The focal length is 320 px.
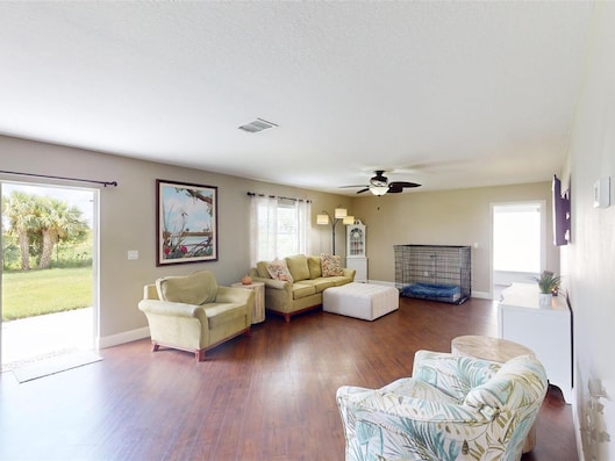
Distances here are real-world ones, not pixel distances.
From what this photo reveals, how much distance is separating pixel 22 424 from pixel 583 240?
4.25m

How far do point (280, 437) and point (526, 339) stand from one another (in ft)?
7.70

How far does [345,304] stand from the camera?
5527 mm

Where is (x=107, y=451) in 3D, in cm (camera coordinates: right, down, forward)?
(-136, 150, 217)

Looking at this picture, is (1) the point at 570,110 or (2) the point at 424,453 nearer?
(2) the point at 424,453

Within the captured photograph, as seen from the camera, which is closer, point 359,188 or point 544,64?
point 544,64

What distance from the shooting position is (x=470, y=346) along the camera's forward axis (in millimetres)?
2471

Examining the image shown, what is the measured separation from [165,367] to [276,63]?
10.8 ft

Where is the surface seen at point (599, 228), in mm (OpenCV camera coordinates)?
(1290, -10, 1397)

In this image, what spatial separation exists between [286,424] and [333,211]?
6217 mm

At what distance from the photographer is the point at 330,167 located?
4924 millimetres

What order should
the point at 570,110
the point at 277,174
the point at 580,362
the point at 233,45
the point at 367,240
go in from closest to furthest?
the point at 233,45 < the point at 580,362 < the point at 570,110 < the point at 277,174 < the point at 367,240

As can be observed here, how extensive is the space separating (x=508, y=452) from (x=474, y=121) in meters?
2.54

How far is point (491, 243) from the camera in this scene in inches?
269

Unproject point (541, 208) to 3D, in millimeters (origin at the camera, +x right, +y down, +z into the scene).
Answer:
(4648, -439, 6289)

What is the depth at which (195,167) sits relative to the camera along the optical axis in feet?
16.4

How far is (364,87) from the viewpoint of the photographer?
2218 millimetres

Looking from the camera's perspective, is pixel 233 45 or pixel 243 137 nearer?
pixel 233 45

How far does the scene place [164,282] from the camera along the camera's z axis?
4.00 m

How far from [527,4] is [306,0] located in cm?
99

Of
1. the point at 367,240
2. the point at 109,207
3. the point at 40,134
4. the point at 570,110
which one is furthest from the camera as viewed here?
the point at 367,240

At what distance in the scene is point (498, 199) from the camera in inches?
264

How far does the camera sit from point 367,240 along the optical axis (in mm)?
8725
